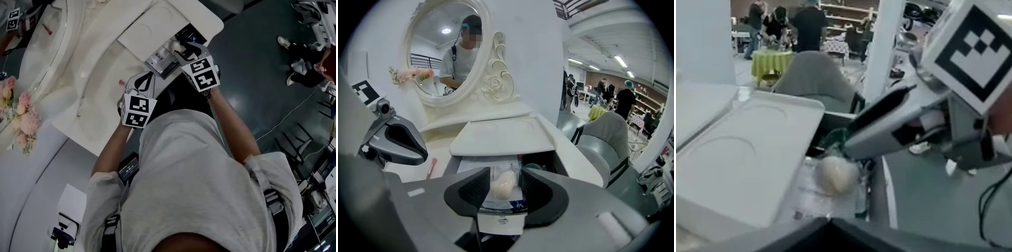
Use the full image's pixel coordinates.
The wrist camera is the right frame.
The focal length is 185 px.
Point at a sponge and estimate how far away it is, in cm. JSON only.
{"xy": [836, 172], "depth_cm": 25.1}
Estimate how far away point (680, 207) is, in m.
0.15
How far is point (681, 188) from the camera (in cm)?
14.7
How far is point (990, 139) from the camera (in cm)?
14.8
